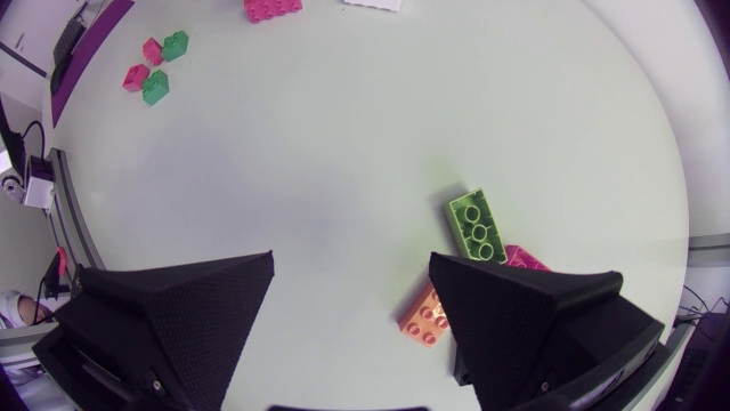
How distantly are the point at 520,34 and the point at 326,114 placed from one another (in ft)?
0.872

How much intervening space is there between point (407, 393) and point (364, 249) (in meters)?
0.146

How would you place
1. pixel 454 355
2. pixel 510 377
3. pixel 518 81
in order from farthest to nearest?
pixel 518 81, pixel 454 355, pixel 510 377

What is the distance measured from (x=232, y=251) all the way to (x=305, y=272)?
6.9cm

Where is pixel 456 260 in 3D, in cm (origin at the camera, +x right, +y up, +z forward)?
(3.8, -2.6, 9.0)

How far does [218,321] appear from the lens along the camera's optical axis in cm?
6.2

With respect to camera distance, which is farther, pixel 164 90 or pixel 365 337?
pixel 164 90

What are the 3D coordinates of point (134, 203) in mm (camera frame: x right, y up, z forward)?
(-254, -13, 218)

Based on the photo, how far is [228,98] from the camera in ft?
0.753

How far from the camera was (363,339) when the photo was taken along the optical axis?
19.3cm

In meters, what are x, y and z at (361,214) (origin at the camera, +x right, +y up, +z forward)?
(0.005, -0.017, 0.208)

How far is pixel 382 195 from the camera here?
209 millimetres

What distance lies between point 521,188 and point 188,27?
451mm

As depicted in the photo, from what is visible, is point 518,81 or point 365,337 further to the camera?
point 518,81

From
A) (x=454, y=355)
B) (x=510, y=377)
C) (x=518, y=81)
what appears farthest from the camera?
(x=518, y=81)

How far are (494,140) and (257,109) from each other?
224mm

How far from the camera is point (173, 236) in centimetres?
21.1

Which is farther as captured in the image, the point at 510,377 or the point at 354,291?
the point at 354,291

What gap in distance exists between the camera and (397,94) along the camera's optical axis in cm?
22.2

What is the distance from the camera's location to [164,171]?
22.1 centimetres

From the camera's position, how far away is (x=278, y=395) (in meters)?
0.185

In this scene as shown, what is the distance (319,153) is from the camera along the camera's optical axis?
217mm

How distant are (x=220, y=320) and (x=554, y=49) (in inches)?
16.34
